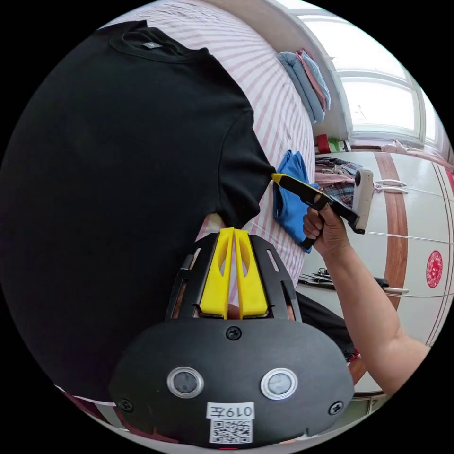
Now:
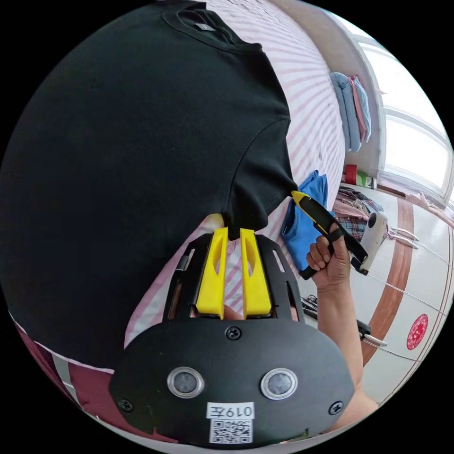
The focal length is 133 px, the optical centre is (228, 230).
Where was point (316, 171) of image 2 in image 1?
[289, 151]
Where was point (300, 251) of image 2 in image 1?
[297, 229]
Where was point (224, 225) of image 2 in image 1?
[223, 223]
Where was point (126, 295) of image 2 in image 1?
[150, 317]
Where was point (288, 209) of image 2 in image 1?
[274, 192]
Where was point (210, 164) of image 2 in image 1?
[194, 170]
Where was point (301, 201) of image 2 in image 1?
[280, 181]
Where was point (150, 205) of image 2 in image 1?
[150, 221]
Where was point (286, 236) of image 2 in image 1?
[280, 218]
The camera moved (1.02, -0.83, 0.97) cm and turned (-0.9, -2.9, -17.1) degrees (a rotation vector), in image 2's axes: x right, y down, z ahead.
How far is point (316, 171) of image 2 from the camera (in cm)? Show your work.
Same point in image 1: (289, 151)
Lens distortion: too large to triangulate
Depth ≈ 31.9 cm
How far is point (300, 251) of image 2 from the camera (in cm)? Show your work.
Same point in image 1: (297, 229)
Lens distortion: too large to triangulate
Depth ≈ 34.7 cm
